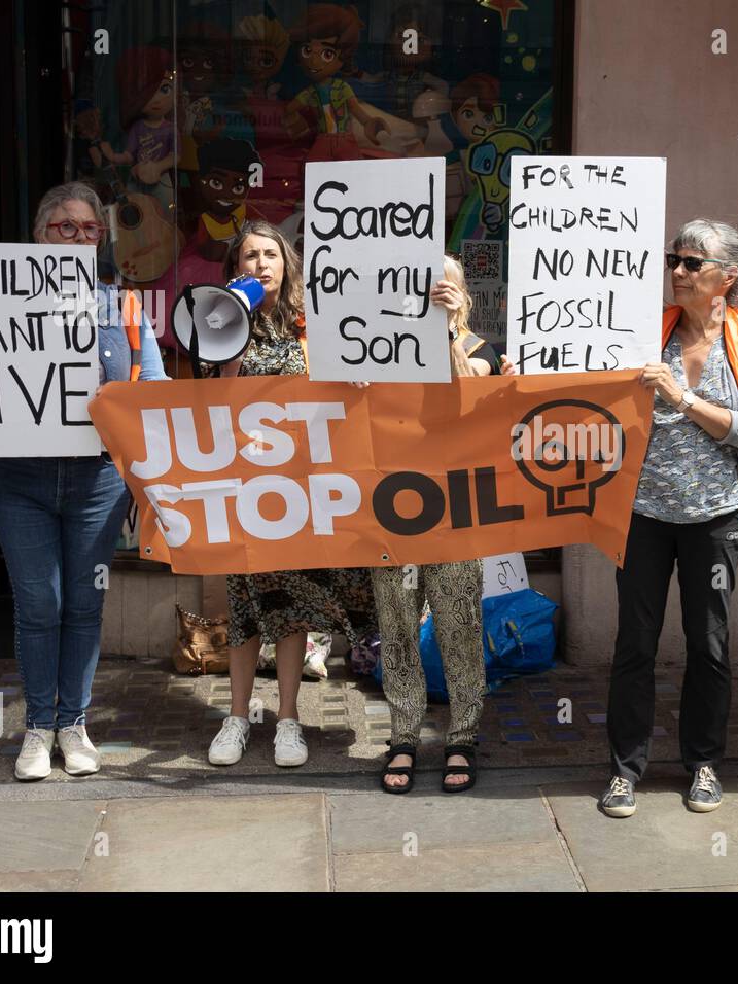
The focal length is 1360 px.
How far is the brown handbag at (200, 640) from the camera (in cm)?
628.5
